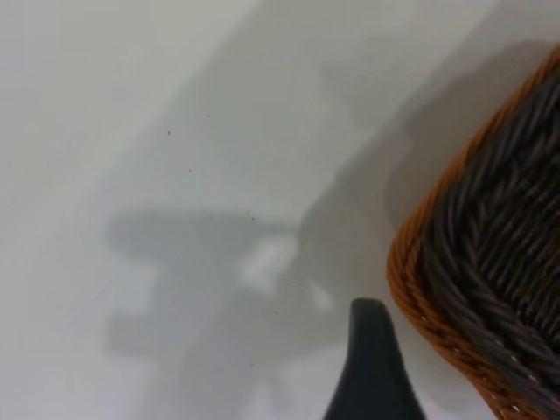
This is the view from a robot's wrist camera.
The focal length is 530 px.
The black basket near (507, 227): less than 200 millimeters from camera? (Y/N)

N

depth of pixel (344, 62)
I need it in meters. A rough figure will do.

0.38 meters

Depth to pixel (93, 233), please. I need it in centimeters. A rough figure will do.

36 centimeters

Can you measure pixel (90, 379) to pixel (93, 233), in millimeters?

95 millimeters

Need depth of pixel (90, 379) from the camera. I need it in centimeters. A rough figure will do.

35 centimeters

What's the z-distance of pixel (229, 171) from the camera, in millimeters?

371 millimeters

